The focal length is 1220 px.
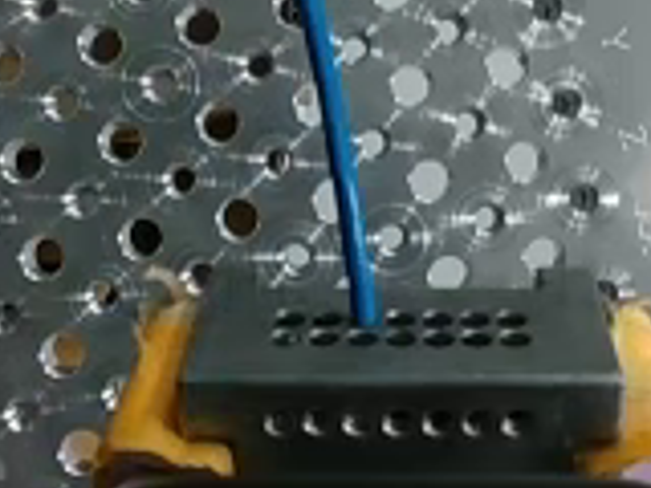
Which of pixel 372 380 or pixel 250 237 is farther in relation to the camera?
pixel 250 237

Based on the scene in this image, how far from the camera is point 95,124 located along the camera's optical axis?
24.8cm

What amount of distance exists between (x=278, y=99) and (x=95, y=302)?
0.055m

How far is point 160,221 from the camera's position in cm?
24.9

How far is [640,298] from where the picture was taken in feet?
0.819

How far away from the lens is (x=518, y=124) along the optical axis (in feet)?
0.812

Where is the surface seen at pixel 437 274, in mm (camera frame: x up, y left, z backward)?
(-6, -23, -249)

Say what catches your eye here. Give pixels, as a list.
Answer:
- black connector [400,347]
- blue cable [315,14]

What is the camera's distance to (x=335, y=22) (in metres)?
0.246

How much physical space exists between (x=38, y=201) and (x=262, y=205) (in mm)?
45

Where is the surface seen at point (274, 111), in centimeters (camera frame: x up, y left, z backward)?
(2.7, 1.0, -24.8)

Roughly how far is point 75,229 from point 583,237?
0.103 meters

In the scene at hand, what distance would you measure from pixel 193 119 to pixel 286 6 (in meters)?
0.030

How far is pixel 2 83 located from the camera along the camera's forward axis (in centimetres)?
24.8

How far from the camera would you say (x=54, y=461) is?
252 millimetres

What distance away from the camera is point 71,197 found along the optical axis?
0.249 m
